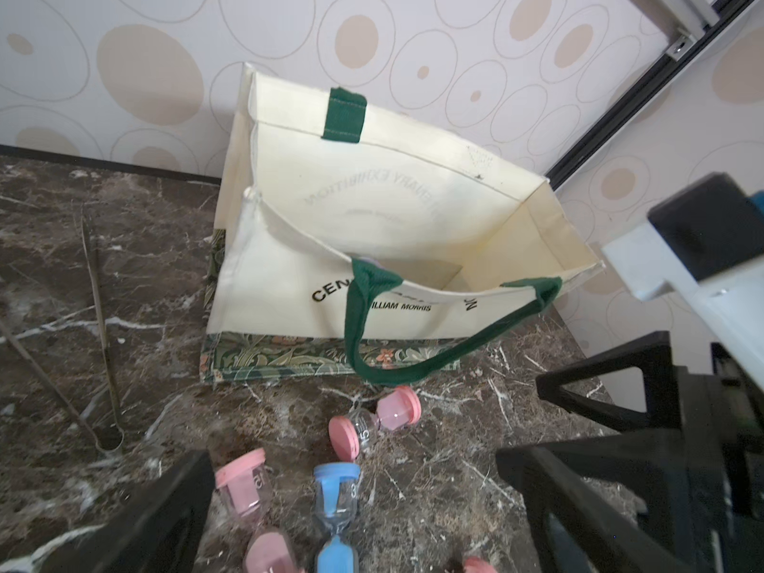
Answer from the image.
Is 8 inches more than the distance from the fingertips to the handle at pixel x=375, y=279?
yes
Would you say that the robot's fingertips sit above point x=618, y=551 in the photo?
Yes.
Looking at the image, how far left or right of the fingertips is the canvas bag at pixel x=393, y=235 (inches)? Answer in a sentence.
The arm's lateral step to align the jaws with the canvas bag at pixel x=393, y=235 is 1.4 inches to the right.
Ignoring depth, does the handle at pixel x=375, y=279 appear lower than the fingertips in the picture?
No.
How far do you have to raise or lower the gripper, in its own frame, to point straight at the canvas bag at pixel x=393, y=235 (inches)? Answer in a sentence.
In the end effector's frame, the vertical correction needed to align with the canvas bag at pixel x=393, y=235 is 1.7 inches down.
